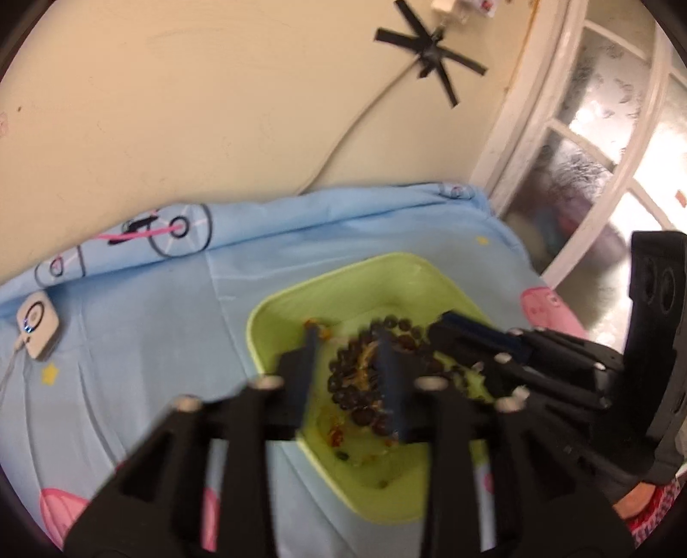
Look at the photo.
(1) Measure how far pixel (388, 350) and pixel (360, 68) are from each other. Report lengths in centimeters.
Solution: 29
(2) How far does the camera sit from pixel (360, 68), in centimeters?
Solution: 23
(3) Find the distance between pixel (536, 394) and the camera. Report lengths in centimeters.
Solution: 7
